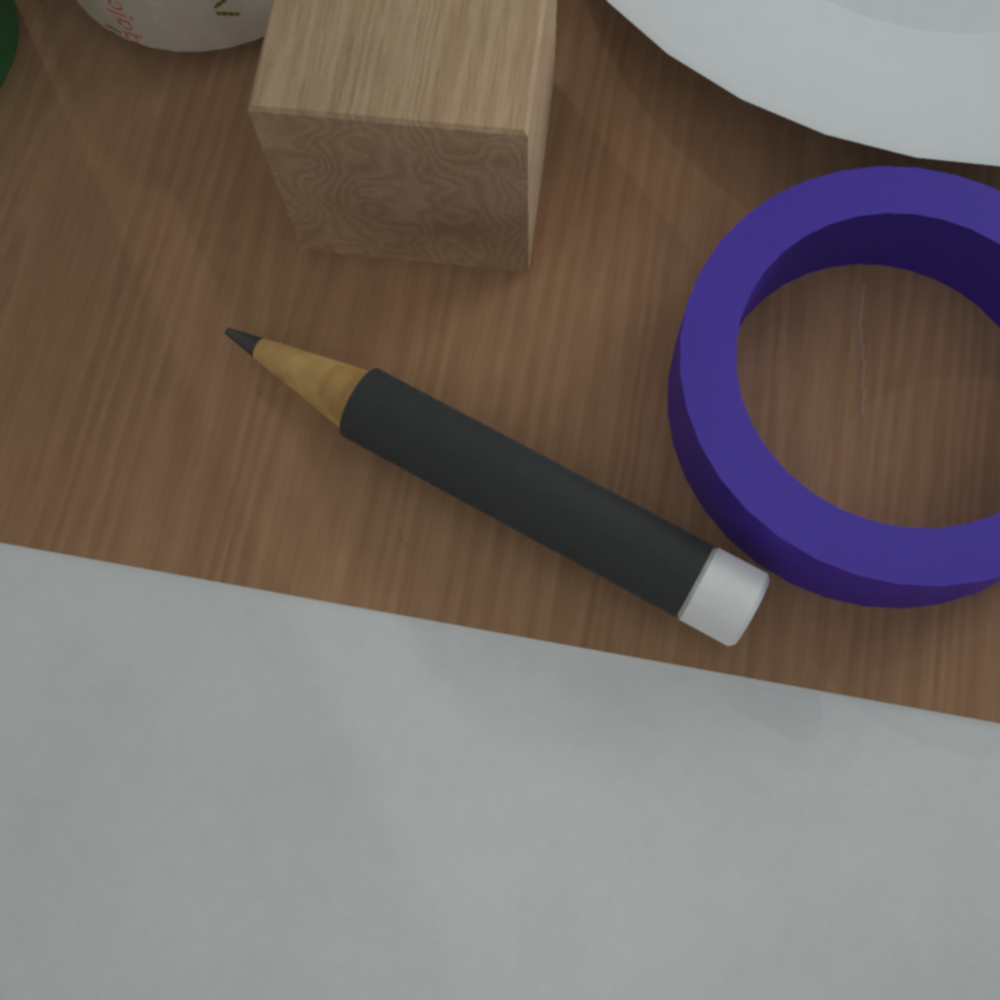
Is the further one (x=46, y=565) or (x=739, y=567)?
(x=46, y=565)

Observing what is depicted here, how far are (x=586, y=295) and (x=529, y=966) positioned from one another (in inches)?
6.22

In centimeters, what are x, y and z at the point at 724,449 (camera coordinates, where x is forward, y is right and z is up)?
(23.8, 4.9, 1.1)

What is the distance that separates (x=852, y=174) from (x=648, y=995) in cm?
19.0

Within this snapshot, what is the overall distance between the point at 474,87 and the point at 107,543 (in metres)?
0.14

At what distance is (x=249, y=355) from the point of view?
0.898 ft

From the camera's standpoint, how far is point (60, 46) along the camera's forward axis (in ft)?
0.99

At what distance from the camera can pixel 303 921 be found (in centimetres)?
23.5

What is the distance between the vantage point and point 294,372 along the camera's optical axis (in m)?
0.26

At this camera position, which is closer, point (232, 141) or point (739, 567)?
point (739, 567)

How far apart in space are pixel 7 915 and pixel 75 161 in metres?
0.19

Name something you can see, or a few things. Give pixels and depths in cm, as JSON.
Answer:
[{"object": "marker", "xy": [524, 490], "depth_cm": 24.3}, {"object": "block", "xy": [409, 125], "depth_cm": 22.4}]

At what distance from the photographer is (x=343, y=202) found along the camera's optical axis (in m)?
0.26

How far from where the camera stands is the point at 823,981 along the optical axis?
0.23 metres

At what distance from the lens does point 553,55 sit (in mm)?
279

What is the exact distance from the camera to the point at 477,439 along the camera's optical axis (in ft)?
0.81

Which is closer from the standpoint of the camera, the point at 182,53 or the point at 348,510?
the point at 348,510

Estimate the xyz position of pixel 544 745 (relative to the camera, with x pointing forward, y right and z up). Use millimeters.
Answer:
(244, 10, -55)
